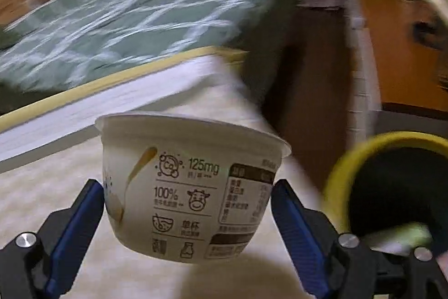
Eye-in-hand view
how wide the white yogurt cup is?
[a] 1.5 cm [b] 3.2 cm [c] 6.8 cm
[c] 6.8 cm
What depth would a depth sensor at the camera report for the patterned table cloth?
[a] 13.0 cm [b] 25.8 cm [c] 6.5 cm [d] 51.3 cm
[b] 25.8 cm
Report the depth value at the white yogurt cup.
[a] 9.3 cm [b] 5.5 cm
[a] 9.3 cm
